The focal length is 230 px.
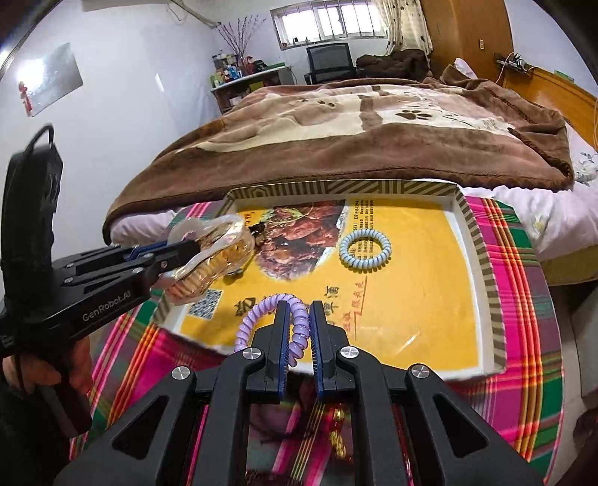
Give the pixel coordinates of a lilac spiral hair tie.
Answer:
(262,318)

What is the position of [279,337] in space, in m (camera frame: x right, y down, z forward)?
(-0.007, 0.034, 0.087)

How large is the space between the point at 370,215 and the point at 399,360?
0.580 feet

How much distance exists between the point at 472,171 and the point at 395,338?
45.7 cm

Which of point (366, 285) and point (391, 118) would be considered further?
point (391, 118)

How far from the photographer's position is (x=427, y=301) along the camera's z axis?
0.18 meters

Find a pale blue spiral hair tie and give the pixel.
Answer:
[365, 249]

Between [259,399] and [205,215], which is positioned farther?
[205,215]

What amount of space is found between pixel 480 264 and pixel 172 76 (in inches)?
86.46

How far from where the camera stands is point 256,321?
5.51 inches

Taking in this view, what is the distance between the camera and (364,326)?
0.19 m

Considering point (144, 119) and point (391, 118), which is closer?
point (391, 118)

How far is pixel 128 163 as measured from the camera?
3.653 feet

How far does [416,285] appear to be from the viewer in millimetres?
198

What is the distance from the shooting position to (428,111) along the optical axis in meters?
0.67

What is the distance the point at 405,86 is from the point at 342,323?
5.176ft

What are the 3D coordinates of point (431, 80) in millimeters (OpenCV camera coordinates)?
(969, -1234, 1107)

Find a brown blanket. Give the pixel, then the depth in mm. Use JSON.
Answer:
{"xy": [355, 131], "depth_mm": 581}

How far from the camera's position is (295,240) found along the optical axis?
274 mm

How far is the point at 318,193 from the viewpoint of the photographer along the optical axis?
0.31m
